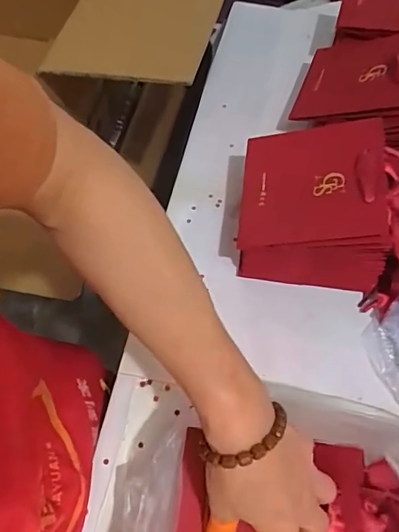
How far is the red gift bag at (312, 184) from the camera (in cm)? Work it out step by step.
Endpoints: (242, 184), (385, 184)
Actual span ≈ 14.1 cm
Span in the image = 385 - 242 = 143 px
Focal length ≈ 470 px
Depth = focal length × actual span / span in the image = 470 × 14.1 / 143 = 46.3 cm
